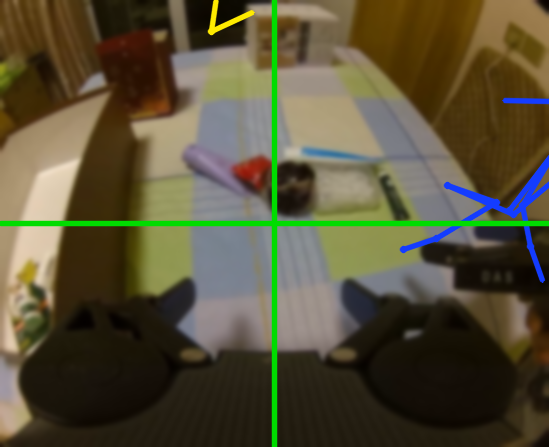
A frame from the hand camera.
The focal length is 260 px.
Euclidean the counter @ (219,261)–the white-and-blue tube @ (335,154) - 19.7 cm
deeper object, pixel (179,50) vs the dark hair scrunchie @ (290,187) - Pixel (179,50)
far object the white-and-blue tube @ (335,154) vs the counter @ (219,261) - The white-and-blue tube
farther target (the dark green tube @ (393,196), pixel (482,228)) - The dark green tube @ (393,196)
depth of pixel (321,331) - 23.4 cm
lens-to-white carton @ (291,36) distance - 43.7 cm
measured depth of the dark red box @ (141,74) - 31.7 cm
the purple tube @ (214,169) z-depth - 31.7 cm
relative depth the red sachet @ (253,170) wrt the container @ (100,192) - 7.9 cm
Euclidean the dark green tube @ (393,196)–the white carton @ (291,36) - 39.2 cm
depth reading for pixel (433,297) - 25.2 cm
